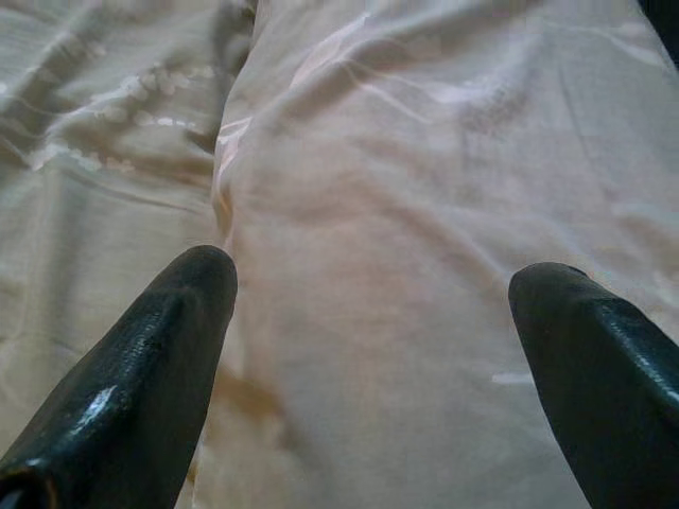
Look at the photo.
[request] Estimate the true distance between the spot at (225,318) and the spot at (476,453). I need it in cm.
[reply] Going straight from the spot at (225,318) to the spot at (476,453) covers 10.5 cm.
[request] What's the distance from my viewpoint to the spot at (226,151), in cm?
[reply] The z-distance from the camera to the spot at (226,151) is 24.8 cm.
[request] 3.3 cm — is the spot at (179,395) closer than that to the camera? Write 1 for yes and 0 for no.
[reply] 0
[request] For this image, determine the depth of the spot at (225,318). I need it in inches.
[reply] Along the camera's viewing axis, the spot at (225,318) is 3.8 in out.
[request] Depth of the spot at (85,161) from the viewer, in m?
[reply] The distance between the lens and the spot at (85,161) is 0.257 m.
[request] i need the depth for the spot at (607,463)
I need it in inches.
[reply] The camera sees the spot at (607,463) at a depth of 2.7 in.
